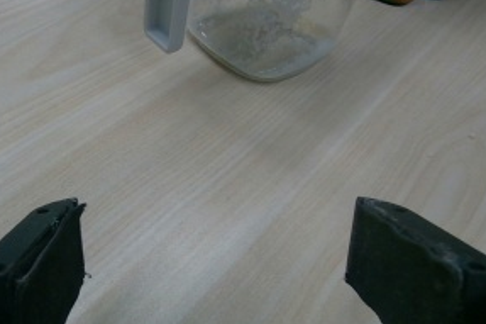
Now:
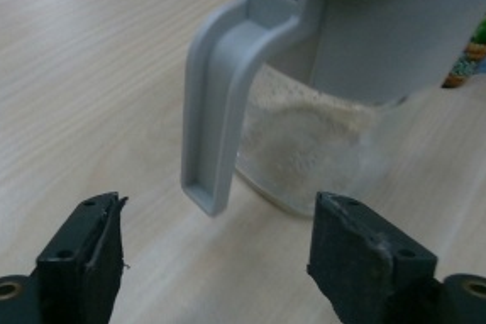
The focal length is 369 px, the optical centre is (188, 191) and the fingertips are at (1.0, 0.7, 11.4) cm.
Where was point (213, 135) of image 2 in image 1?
out of view
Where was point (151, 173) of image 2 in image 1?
[119, 38]
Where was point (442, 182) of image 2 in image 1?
[374, 70]
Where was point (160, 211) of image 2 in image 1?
[124, 65]
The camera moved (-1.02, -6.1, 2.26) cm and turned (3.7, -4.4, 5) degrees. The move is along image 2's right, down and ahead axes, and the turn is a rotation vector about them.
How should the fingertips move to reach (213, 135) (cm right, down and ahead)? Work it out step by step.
Match in image 1: out of view, so can't triangulate
Estimated depth ≈ 13.1 cm
Right of the camera = (x − centre x) × depth / focal length = (213 − 188) × 13.1 / 369 = 0.9 cm
Down from the camera = (y − centre y) × depth / focal length = (135 − 191) × 13.1 / 369 = -2.0 cm
From the fingertips = (right, down, depth) − fingertips = (0.9, -2.0, 13.1) − (1.0, 0.7, 11.4) = (-0.1, -2.7, 1.7) cm
Between the fingers? no
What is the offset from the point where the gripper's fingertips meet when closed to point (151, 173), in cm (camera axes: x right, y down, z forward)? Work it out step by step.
Match in image 1: (119, 38)
Lens distortion: small
With the camera's turn undone = (119, 38) rotated by (-3.7, 4.4, -5) degrees = (138, 72)
Parallax in y = 72 − 173 = -101 px
Pixels from centre = 72 − 191 = -119 px
Depth = (focal length × move down − pixels from centre × move ahead) / parallax = (369 × (-6.1) − (-119) × 2.26) / (-101) = (-2250.9 − (-268.94)) / (-101) = -1981.96 / (-101) = 19.6 cm
Right of the camera = (x − centre x) × depth / focal length = (151 − 188) × 19.6 / 369 = -2.0 cm
Down from the camera = (y − centre y) × depth / focal length = (173 − 191) × 19.6 / 369 = -1.0 cm
From the fingertips = (right, down, depth) − fingertips = (-2.0, -1.0, 19.6) − (1.0, 0.7, 11.4) = (-3.0, -1.7, 8.2) cm
Between the fingers? no
